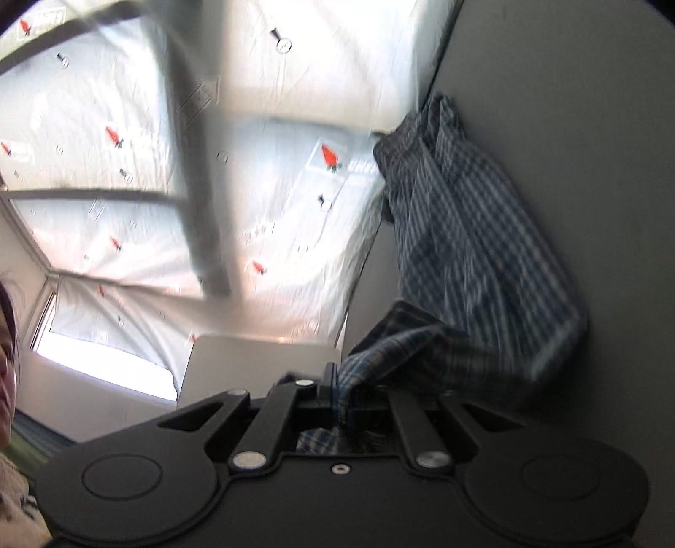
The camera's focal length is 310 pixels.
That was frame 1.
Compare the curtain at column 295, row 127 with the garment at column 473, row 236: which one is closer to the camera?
The garment is nearer the lens.
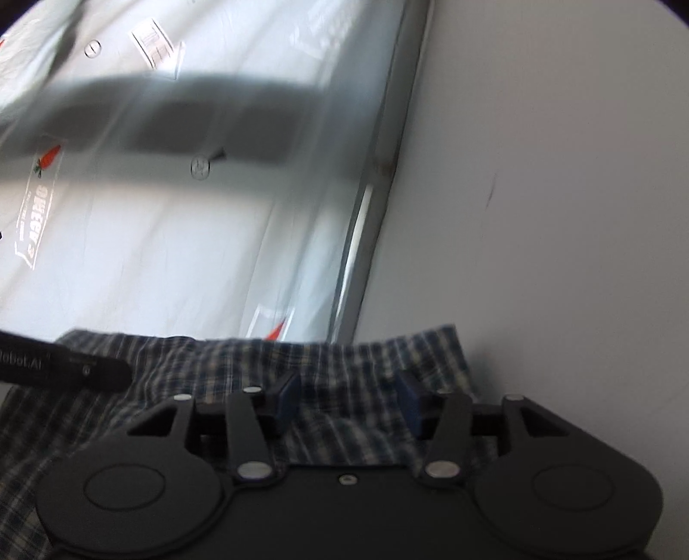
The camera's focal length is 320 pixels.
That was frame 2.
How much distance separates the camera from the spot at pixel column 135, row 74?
About 27.9 cm from the camera.
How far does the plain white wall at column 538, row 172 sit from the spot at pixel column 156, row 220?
Roughly 41.5 cm in a straight line.
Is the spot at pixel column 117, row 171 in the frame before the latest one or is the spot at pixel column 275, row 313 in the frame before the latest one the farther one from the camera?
The spot at pixel column 275, row 313 in the frame before the latest one, by depth.
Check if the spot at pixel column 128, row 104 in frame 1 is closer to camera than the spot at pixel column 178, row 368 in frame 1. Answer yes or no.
Yes.
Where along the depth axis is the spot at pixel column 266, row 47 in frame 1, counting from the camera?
About 42.3 cm from the camera.
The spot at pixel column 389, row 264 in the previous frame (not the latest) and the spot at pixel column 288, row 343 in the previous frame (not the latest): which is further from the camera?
The spot at pixel column 288, row 343 in the previous frame (not the latest) is further.
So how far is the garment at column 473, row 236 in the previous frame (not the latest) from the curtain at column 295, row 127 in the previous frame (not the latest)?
Approximately 48.0 cm.
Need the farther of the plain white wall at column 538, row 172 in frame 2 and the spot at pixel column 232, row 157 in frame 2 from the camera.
I'd go with the spot at pixel column 232, row 157 in frame 2.
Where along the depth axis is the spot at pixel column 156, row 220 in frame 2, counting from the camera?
The spot at pixel column 156, row 220 in frame 2 sits about 35.6 cm away.
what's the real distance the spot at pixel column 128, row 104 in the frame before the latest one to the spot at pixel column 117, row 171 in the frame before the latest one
23.1 cm or so.
